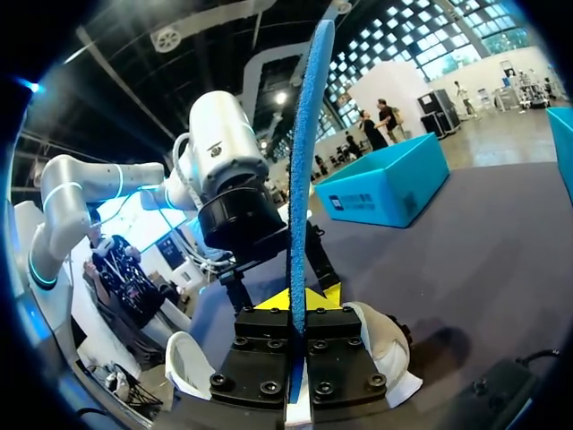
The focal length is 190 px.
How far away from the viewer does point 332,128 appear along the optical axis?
6694 millimetres

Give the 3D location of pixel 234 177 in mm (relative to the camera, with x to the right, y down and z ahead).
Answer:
(-78, -51, 211)

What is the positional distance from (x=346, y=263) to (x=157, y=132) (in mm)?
6401

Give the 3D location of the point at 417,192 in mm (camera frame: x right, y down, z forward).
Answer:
(279, -66, 378)

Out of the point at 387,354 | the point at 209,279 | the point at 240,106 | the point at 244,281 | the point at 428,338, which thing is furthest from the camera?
the point at 209,279

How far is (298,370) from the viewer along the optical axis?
0.08 metres

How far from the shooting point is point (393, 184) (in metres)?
0.35

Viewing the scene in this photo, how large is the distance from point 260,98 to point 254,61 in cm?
204.8

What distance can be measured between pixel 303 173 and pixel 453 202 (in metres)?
0.44

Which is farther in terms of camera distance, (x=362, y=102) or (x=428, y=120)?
(x=362, y=102)

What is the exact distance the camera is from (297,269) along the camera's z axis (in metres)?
0.08

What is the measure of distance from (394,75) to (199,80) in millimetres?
5483

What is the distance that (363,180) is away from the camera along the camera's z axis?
0.42 m

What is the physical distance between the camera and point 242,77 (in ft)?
14.15

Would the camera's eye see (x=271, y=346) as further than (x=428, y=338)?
No

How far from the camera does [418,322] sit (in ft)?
0.57

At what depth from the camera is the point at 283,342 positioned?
6.7 cm

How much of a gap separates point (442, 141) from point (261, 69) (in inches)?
222.00

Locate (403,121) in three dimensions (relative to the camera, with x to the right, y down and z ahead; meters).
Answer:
(3.075, -2.926, 4.400)

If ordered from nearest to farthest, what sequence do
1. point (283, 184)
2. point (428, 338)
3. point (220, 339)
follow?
point (428, 338) < point (220, 339) < point (283, 184)

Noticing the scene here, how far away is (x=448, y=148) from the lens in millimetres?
2956

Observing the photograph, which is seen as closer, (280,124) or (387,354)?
(387,354)

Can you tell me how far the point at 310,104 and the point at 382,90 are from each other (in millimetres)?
6290
